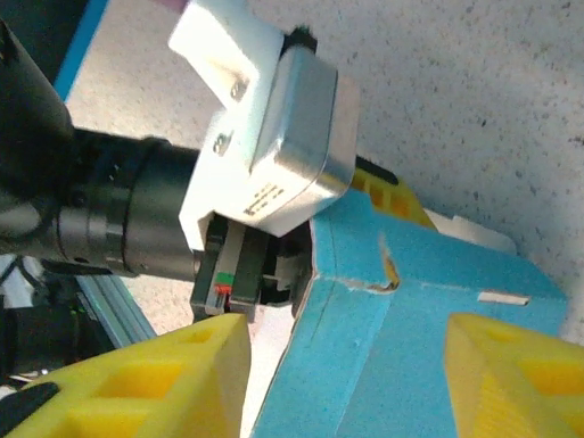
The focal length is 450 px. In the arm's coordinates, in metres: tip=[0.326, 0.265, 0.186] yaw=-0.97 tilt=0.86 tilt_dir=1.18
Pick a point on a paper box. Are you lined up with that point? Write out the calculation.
Paper box: at (430, 279)
Going straight down, the gripper lands at: (461, 310)
Offset right in the picture ≈ -0.004 m
Offset up in the picture ≈ 0.011 m
Picture right, in the arm's axes = (cos(yaw), sin(yaw)) = (cos(-0.97), sin(-0.97)) = (0.565, -0.825)
Picture up, in the arm's axes = (-sin(yaw), cos(yaw)) = (0.825, 0.565)
Move = offset right × picture right + offset up × picture up = -0.004 × (0.565, -0.825) + 0.011 × (0.825, 0.565) = (0.007, 0.010) m
Target = tip + move = (0.326, 0.265) + (0.007, 0.010) = (0.333, 0.275) m
Distance to move = √(0.007² + 0.010²) = 0.012 m
Lined up (within 0.02 m)? 0.012 < 0.02, so yes
